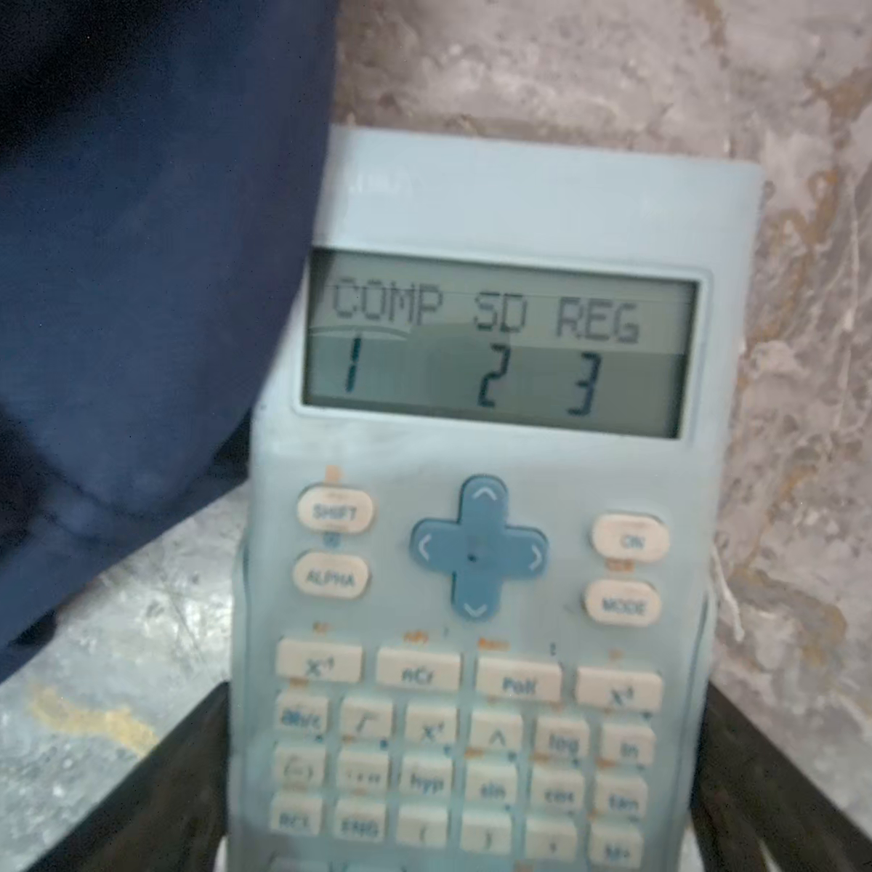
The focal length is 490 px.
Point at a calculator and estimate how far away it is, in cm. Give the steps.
Position in the image: (475, 610)
Edges: (253, 491), (711, 541)
Size in the image = √((711 − 253)² + (541 − 491)²) = 461 px
True size ≈ 7.1 cm
Distance = focal length × true size ÷ size in the image = 490 × 7.1 ÷ 461 = 7.5 cm
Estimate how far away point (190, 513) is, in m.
0.087
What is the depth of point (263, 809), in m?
0.077
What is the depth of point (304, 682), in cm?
7.6
